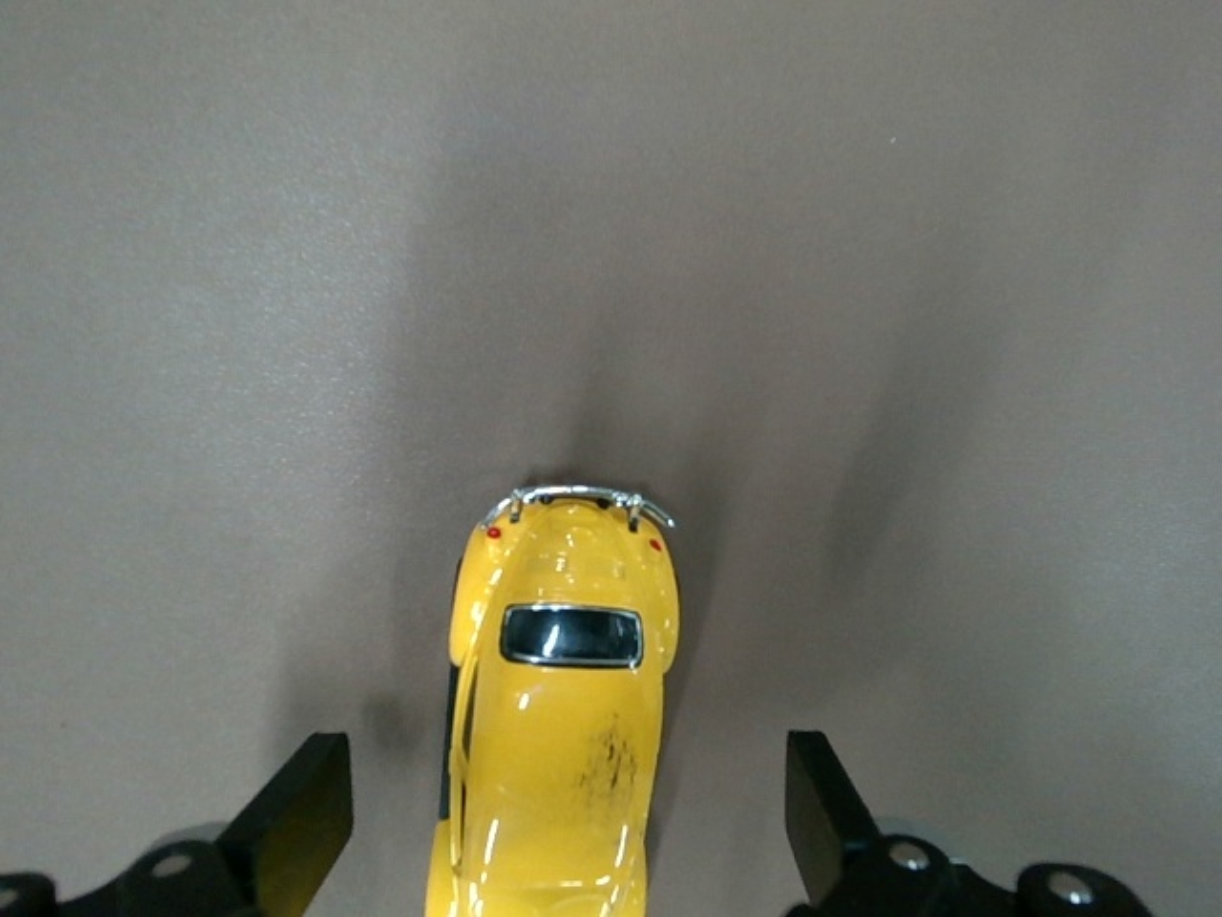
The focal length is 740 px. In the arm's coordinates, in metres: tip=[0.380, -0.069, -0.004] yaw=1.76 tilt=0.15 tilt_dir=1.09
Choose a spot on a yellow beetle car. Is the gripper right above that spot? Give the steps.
Yellow beetle car: pixel (566, 591)
Where the gripper would land: (570, 746)
Error right in the picture ≈ -0.001 m
Error up in the picture ≈ 0.044 m
Picture right, in the arm's axes = (cos(yaw), sin(yaw)) = (cos(1.76), sin(1.76)) = (-0.188, 0.982)
Picture up, in the arm's axes = (-sin(yaw), cos(yaw)) = (-0.982, -0.188)
Move = error right × picture right + error up × picture up = -0.001 × (-0.188, 0.982) + 0.044 × (-0.982, -0.188) = (-0.043, -0.009) m
Goal = tip + move = (0.380, -0.069) + (-0.043, -0.009) = (0.337, -0.078) m
Distance to move = √((-0.043)² + (-0.009)²) = 0.044 m
Lined up (within 0.02 m)? 0.044 ≥ 0.02, so no
